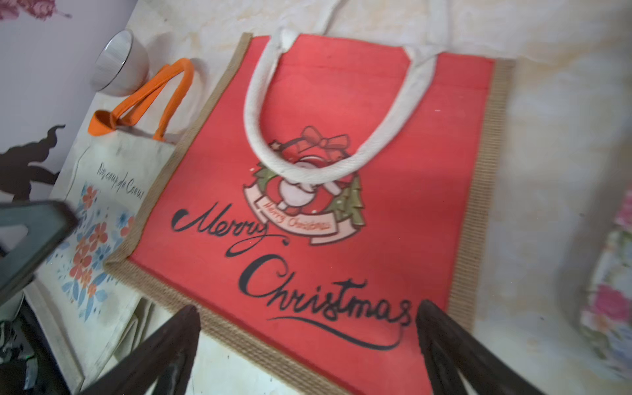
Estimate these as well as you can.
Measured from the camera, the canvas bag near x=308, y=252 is 17.0 cm away.
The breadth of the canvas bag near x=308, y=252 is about 27.0 cm.
